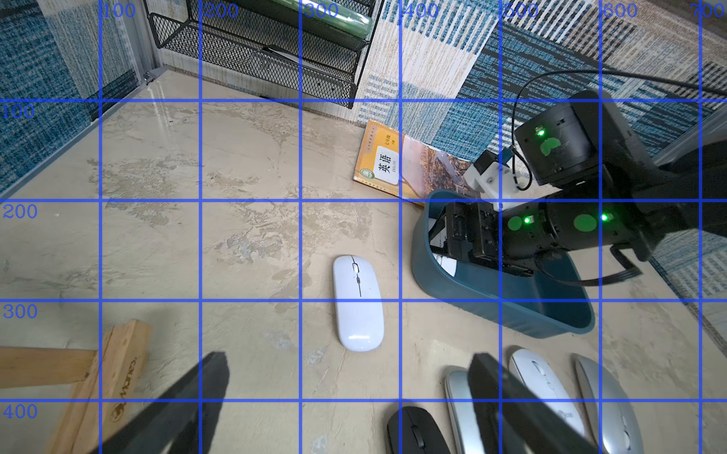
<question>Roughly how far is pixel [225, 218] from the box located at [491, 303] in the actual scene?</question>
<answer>It's about 35.1cm.</answer>
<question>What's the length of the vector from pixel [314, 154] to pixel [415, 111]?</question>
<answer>26.6cm</answer>
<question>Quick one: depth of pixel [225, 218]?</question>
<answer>Roughly 32.6cm from the viewpoint.</answer>
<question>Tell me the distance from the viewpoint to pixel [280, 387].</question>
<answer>It's 24.2cm away.</answer>
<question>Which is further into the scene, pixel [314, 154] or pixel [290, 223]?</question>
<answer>Looks like pixel [314, 154].</answer>
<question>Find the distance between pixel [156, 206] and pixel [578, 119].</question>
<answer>I get 44.5cm.</answer>
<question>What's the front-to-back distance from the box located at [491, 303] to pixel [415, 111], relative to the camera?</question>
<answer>Close to 24.9cm.</answer>
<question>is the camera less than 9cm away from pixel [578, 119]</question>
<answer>No</answer>
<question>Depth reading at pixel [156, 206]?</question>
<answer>Maybe 30.4cm.</answer>
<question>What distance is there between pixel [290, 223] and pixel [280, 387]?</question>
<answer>That's roughly 18.7cm.</answer>
